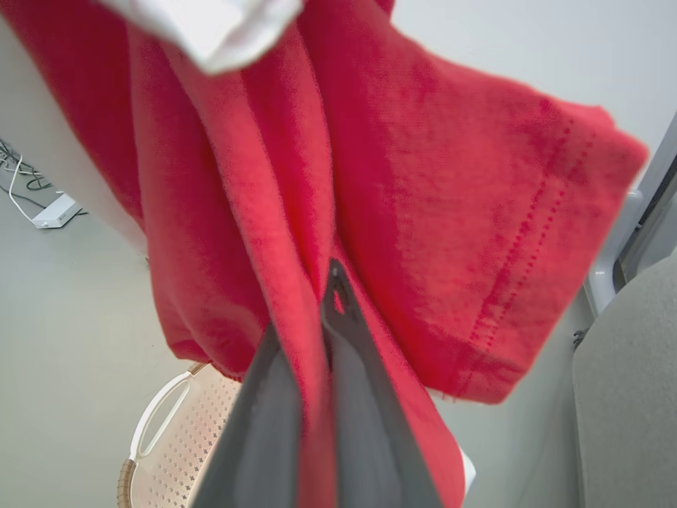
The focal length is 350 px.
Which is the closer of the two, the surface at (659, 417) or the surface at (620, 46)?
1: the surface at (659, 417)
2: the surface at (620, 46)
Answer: 1
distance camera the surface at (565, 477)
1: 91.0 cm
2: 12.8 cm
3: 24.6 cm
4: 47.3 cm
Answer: 4
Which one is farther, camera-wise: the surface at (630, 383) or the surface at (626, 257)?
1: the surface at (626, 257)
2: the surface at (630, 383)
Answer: 1
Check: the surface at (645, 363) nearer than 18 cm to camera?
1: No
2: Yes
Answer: 1
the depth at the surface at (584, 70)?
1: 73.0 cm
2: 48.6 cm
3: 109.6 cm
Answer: 2
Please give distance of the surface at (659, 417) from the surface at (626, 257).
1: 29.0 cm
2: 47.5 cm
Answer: 2
